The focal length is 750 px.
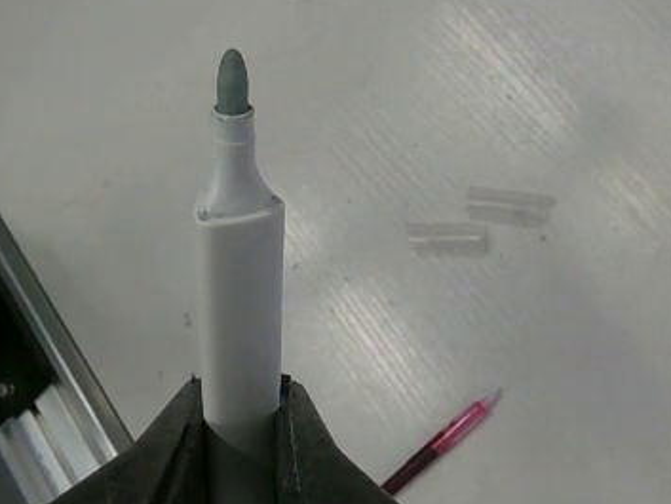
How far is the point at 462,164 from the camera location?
1.378 ft

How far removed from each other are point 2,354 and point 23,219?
102 mm

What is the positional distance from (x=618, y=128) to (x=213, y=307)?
0.335 meters

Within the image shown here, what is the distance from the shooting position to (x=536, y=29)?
41.3cm

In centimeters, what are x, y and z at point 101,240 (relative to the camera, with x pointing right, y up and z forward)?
(-16.4, 0.8, 51.2)

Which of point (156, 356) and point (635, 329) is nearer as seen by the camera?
point (635, 329)

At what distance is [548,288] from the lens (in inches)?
15.57

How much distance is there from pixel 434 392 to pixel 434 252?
0.254ft

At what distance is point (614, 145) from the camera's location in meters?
0.391

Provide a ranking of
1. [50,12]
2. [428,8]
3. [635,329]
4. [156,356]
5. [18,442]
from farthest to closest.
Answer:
[50,12]
[18,442]
[156,356]
[428,8]
[635,329]

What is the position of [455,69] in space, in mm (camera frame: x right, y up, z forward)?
(65, 100, 428)

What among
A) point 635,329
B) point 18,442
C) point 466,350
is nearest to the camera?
point 635,329

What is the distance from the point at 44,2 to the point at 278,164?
9.63 inches

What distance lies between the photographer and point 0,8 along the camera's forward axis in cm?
57.5

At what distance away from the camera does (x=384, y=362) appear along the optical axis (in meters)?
0.424

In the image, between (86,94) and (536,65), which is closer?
(536,65)

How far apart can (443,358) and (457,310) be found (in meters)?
0.027

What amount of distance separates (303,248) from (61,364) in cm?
19.7

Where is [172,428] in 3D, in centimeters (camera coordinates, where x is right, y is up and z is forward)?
(-2.5, -2.7, 11.1)

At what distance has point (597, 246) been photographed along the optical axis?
1.275 ft

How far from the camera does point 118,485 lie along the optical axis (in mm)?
88

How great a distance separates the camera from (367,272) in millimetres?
434

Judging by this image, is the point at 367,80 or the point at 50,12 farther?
the point at 50,12
